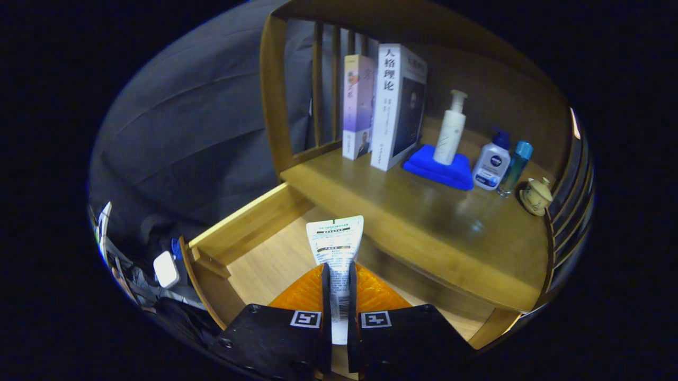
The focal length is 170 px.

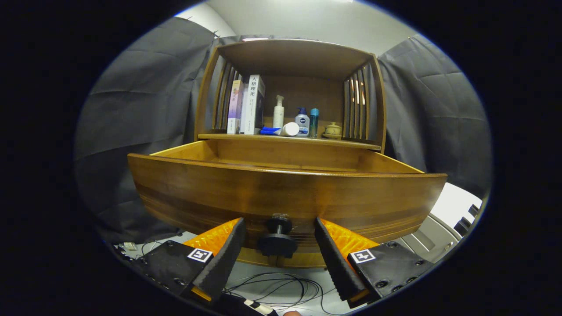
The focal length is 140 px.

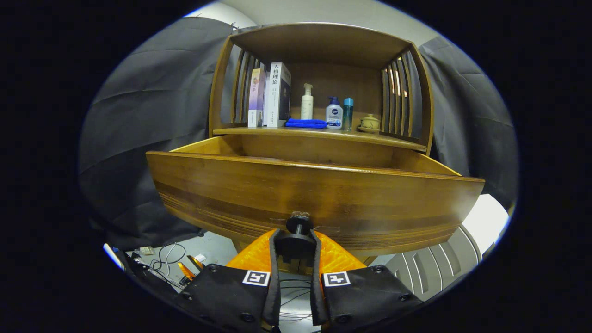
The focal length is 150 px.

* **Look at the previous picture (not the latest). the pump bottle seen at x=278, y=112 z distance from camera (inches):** 21.9
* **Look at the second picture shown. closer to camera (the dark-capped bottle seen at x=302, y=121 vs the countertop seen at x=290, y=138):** countertop
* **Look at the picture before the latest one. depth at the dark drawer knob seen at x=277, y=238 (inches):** 4.5
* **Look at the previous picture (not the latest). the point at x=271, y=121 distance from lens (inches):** 26.2
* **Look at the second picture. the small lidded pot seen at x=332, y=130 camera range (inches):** 22.8
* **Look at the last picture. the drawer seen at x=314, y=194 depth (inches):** 5.6
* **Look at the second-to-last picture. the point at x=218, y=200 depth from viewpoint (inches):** 5.6
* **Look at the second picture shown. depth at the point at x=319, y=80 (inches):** 24.2
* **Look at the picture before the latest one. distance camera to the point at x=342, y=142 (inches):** 13.7
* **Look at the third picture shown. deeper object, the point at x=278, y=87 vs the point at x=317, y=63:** point at x=317, y=63
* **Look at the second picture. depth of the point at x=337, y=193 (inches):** 5.3
